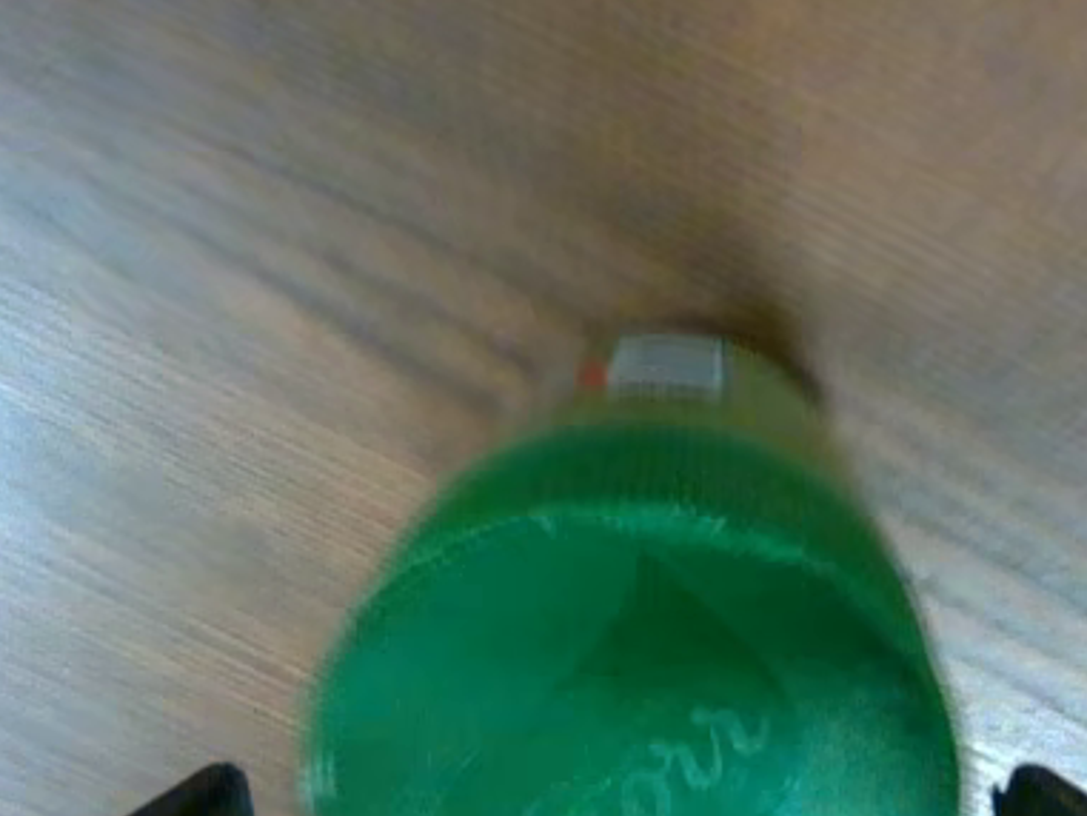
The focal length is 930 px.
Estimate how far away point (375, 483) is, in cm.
17.0
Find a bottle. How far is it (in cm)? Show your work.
Position in the image: (634, 780)
Endpoints: (329, 664), (928, 664)
Span in pixels = 928 - 329 = 599 px
Real span ≈ 5.3 cm
Depth = focal length · real span / span in pixels = 930 · 5.3 / 599 = 8.2 cm
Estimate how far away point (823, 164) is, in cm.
14.6
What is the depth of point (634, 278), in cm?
15.4
